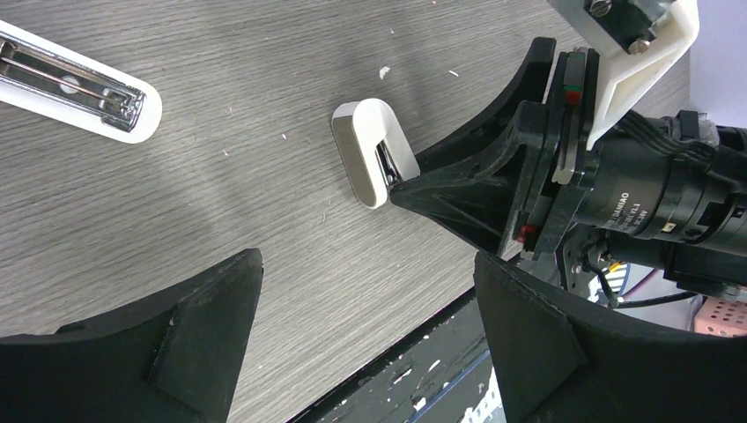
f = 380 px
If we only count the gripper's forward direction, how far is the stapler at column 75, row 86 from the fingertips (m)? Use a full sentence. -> The fingertips would draw even with the stapler at column 75, row 86 after a forward move of 0.061 m.
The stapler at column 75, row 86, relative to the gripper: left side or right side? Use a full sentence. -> In the photo, the stapler at column 75, row 86 is found to the left of the gripper.
